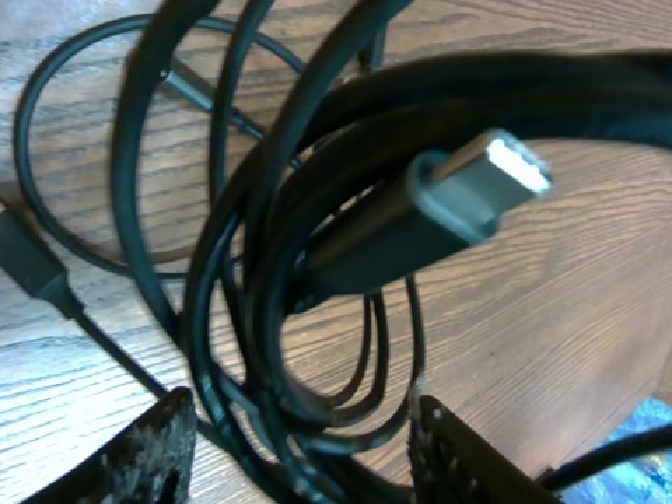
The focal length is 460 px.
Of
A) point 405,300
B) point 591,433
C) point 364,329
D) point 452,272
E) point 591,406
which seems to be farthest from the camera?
point 591,433

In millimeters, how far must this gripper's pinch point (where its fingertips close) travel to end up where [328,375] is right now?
173

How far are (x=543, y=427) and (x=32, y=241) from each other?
1.822 feet

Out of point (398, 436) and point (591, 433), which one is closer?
point (398, 436)

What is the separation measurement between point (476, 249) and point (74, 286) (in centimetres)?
25.6

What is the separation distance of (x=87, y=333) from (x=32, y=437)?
0.146ft

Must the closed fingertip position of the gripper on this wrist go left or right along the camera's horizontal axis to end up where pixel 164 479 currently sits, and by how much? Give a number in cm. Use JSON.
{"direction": "left", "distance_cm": 2.2}

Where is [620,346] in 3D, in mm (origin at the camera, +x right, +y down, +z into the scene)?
(384, 128, 633)

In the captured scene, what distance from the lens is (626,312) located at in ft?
1.971

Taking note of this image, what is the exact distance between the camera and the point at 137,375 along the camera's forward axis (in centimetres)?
18.5

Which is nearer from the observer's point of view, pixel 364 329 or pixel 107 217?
pixel 107 217

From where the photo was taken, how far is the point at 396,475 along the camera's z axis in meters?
0.349

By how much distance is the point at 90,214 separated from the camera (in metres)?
0.157

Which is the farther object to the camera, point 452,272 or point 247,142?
point 452,272

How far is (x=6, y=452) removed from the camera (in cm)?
16.1

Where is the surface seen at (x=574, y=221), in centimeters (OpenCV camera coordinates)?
(21.3, -2.7, 41.9)

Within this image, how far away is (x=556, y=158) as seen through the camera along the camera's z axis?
1.187 ft

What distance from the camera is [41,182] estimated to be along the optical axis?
0.472ft

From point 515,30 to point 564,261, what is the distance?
0.757 ft

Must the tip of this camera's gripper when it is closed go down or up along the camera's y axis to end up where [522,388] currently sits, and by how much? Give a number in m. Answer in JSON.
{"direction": "down", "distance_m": 0.101}

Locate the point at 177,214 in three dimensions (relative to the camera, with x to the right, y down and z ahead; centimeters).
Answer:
(-6.3, -1.5, 17.8)

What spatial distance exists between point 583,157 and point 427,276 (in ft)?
0.652

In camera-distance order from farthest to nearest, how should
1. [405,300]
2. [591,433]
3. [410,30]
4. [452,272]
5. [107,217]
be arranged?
1. [591,433]
2. [452,272]
3. [405,300]
4. [410,30]
5. [107,217]

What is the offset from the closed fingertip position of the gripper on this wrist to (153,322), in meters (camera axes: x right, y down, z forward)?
(-0.069, -0.005, 0.089)

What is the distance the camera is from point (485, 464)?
0.214ft

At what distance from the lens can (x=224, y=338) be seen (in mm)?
209

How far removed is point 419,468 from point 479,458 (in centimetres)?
2.5
